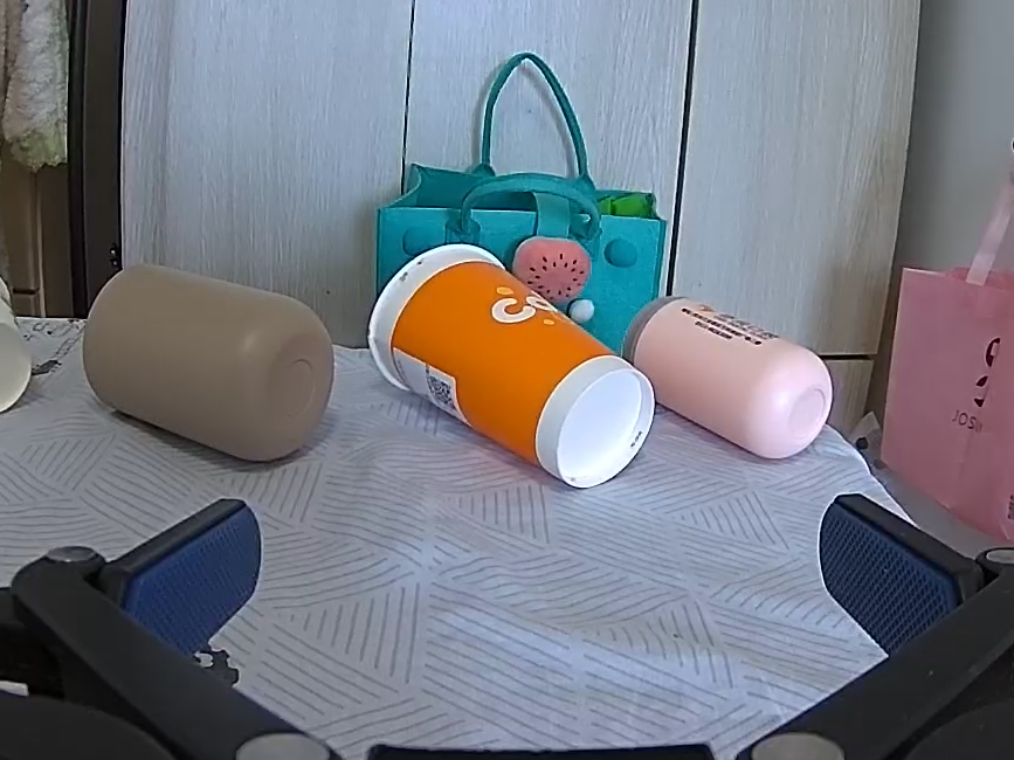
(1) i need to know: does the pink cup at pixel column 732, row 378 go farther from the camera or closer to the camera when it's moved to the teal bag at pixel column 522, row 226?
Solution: Farther.
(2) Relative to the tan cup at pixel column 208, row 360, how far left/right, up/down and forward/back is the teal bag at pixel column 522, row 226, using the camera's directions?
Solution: Right 12.7 cm; up 10.6 cm; forward 52.3 cm.
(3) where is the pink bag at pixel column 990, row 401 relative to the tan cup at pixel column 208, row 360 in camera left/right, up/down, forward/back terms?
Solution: Right 63.7 cm; down 7.9 cm; forward 49.8 cm.
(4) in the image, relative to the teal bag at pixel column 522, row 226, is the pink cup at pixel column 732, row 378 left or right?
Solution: Right.
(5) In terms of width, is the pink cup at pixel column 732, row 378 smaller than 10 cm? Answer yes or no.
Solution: Yes.
